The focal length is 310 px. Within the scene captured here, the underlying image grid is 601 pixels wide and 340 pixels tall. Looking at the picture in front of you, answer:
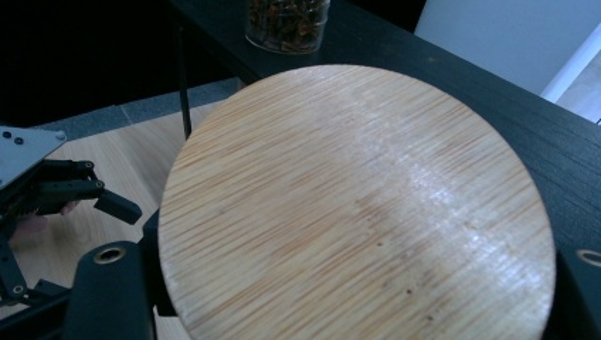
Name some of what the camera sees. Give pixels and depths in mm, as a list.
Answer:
- round bamboo lid [355,206]: 68 mm

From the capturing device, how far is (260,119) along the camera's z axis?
0.08m

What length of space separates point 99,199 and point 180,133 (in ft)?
0.71

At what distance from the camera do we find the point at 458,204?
0.07 meters

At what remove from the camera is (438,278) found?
0.199 feet

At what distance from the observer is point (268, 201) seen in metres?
0.07

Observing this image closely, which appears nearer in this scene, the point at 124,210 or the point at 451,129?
the point at 451,129

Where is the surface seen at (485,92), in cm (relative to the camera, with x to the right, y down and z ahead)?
(14.6, -6.0, 24.1)

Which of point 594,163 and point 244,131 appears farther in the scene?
point 594,163

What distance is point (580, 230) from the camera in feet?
0.49

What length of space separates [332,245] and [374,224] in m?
0.01

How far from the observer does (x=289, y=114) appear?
0.08 m

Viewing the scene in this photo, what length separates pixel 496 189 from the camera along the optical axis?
0.234 feet

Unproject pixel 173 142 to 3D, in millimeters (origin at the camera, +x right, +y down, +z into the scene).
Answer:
(-189, -41, 462)

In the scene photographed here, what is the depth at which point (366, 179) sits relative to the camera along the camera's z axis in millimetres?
72

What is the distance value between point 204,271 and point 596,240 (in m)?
0.18

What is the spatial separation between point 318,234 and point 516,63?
68.89 inches

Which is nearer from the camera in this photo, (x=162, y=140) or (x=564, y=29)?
(x=162, y=140)
